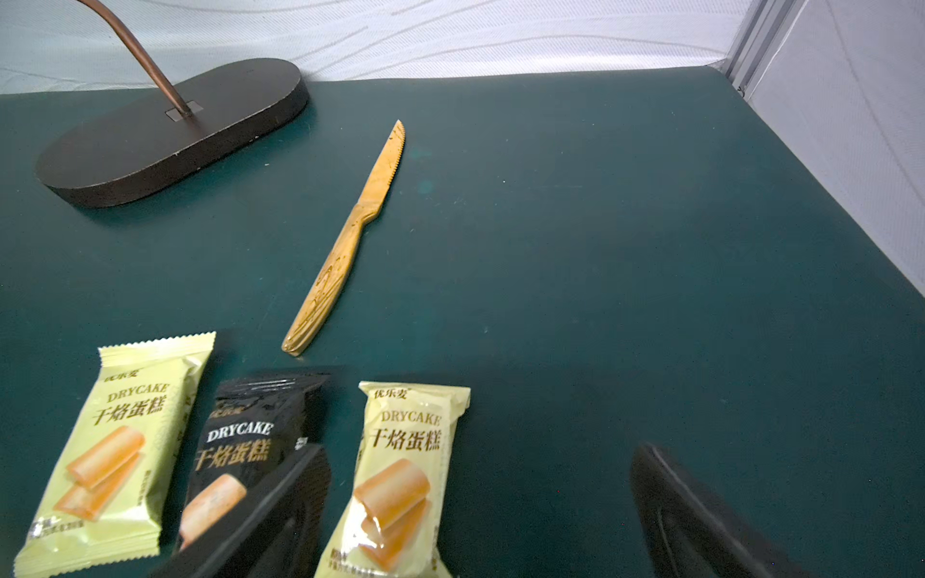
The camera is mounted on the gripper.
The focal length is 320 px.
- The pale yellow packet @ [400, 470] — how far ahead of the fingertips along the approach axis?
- 1.0in.
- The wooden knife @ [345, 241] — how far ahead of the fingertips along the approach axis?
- 6.1in.
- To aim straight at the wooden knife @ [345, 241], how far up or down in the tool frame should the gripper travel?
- Up by 0.4in.
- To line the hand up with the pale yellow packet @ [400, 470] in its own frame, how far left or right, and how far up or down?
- Left by 1.3in, down by 1.4in.
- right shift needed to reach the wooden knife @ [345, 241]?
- No.
